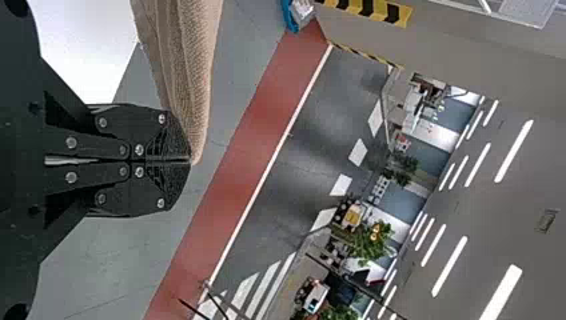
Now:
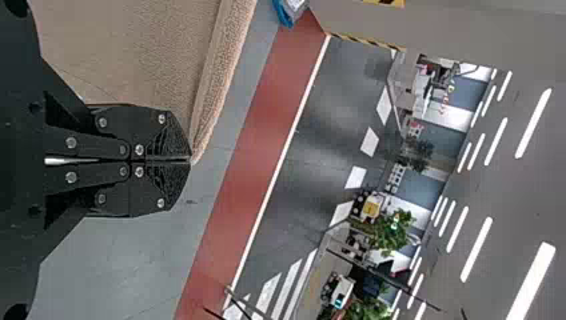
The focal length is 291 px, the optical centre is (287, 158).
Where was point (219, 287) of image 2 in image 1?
[197, 281]
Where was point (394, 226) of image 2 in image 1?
[373, 236]
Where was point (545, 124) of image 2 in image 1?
[524, 153]
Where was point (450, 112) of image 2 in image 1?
[437, 131]
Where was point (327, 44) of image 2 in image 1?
[329, 53]
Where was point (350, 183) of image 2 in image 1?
[335, 190]
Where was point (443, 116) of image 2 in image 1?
[431, 135]
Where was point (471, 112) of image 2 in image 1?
[458, 134]
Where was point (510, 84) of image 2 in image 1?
[496, 112]
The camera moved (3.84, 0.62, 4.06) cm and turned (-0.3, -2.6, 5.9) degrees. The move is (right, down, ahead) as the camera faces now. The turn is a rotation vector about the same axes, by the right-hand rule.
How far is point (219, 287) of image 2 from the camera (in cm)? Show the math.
Match in image 1: (197, 281)
Lens distortion: small
Corrected for the turn = (197, 281) rotated by (0.3, 2.6, -5.9) degrees = (224, 286)
Disparity in x = 224 - 219 = 5 px, too small to triangulate
Depth by eye ~ 286.4 cm
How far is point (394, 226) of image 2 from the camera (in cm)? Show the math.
Match in image 1: (373, 236)
Lens distortion: small
Corrected for the turn = (373, 236) rotated by (0.3, 2.6, -5.9) degrees = (395, 225)
Disparity in x = 395 - 394 = 1 px, too small to triangulate
Depth by eye ~ 870.2 cm
